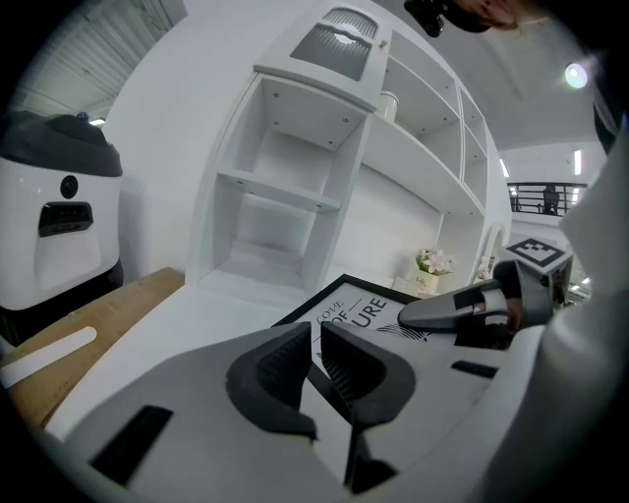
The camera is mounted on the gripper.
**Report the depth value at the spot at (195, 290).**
~25.7 cm

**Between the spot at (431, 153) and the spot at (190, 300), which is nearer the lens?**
the spot at (190, 300)

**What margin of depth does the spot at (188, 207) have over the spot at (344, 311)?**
~25.7 cm

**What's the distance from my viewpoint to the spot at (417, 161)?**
~37.2 cm

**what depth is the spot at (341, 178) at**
~34.4 cm

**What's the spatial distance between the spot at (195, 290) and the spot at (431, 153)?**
~69.5 cm

